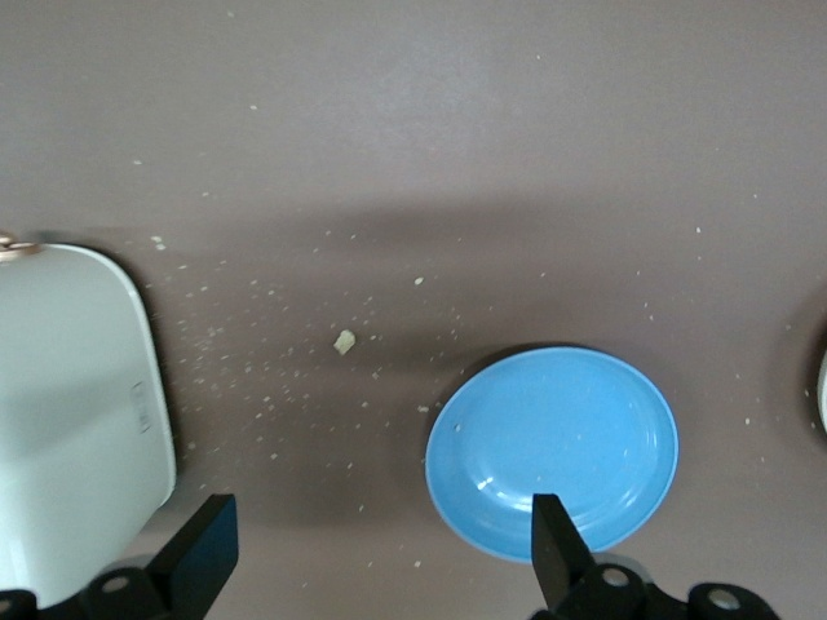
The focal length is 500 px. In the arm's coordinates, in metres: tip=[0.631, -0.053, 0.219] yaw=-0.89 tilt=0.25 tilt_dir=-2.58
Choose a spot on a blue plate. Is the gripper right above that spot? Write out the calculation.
Blue plate: pixel (552, 452)
Where the gripper would land: (412, 297)
Error right in the picture ~ 0.113 m
Error up in the picture ~ -0.132 m
Picture right, in the arm's axes = (cos(yaw), sin(yaw)) = (cos(-0.89), sin(-0.89)) = (0.629, -0.777)
Picture up, in the arm's axes = (-sin(yaw), cos(yaw)) = (0.777, 0.629)
Move = error right * picture right + error up * picture up = 0.113 * (0.629, -0.777) + (-0.132) * (0.777, 0.629) = (-0.031, -0.171) m
Target = tip + move = (0.631, -0.053) + (-0.031, -0.171) = (0.600, -0.224) m
Length of the move = sqrt((-0.031)**2 + (-0.171)**2) = 0.174 m
Lined up (within 0.02 m)? 0.174 >= 0.02, so no
